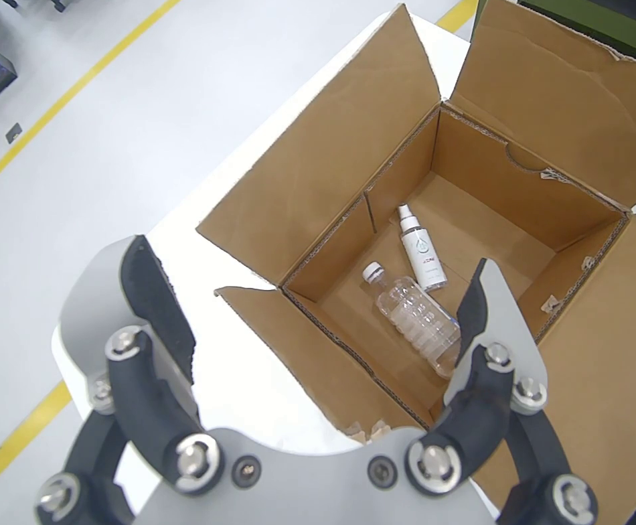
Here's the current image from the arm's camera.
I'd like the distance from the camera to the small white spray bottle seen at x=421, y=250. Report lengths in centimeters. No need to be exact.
46 centimeters.
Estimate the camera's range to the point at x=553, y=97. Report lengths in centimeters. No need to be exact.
30 centimeters.
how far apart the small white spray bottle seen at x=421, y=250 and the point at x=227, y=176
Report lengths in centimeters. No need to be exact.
39 centimeters.
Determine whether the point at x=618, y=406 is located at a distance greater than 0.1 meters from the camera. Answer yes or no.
Yes.
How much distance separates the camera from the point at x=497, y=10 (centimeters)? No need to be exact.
28 centimeters.
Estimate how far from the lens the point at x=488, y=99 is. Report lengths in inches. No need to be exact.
14 inches.
